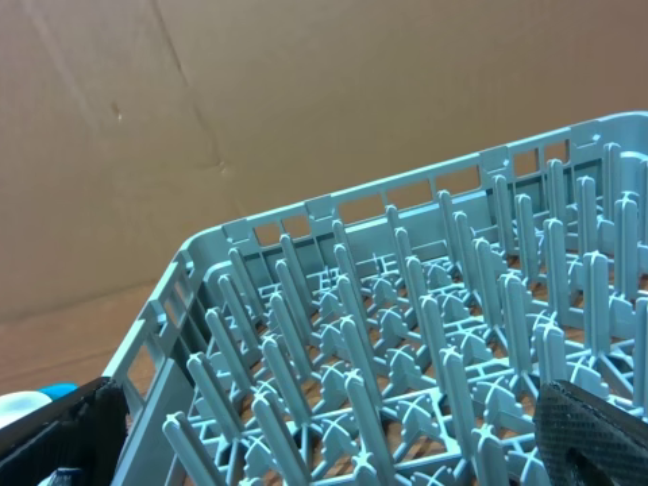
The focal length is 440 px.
Input: Camera distance of point <47, 30>? No need to be exact.
Output: 52 cm
Input: How far back from the lens is point <346, 424>? No need to be exact.
Output: 31 cm
Input: Now determine: point <336, 421> or point <49, 386>, which is farther from the camera?
Output: Point <49, 386>
Input: Tell me which of point <303, 111> and point <321, 285> is more distant from the lens.
Output: Point <303, 111>
Input: Depth reading at point <505, 50>? No need to be exact.
Output: 53 cm
Input: Between point <346, 424> and point <47, 30>, what's the distance? No need to be exact.
Output: 56 cm
